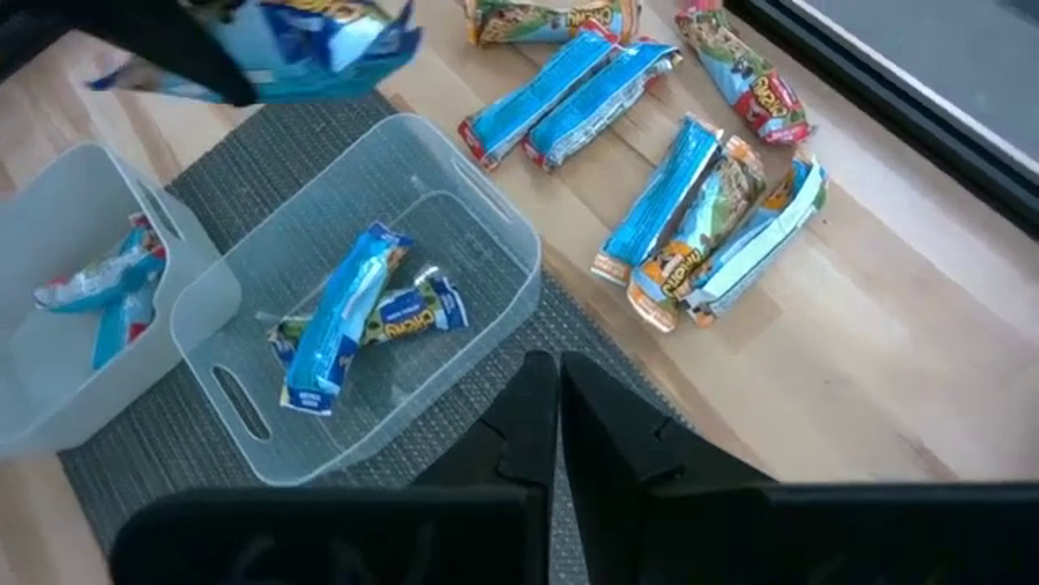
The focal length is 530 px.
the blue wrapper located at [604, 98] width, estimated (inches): 1.3
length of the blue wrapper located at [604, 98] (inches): 4.8
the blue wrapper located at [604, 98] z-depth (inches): 14.4
